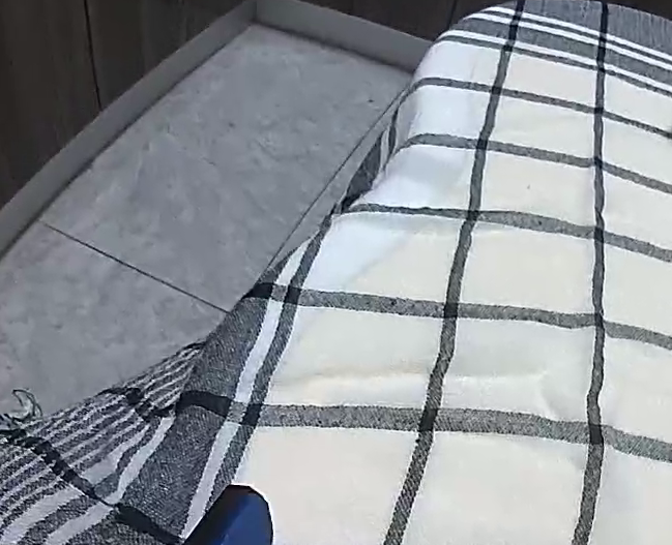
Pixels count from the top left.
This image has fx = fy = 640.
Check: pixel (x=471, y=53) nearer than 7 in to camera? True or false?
false
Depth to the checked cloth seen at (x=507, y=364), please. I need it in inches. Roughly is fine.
9 in
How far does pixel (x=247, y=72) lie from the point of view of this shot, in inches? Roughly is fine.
46 in
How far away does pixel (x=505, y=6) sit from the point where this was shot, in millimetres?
415 mm
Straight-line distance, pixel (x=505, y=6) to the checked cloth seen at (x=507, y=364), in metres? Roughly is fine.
0.30 m
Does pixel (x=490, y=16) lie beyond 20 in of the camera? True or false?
false
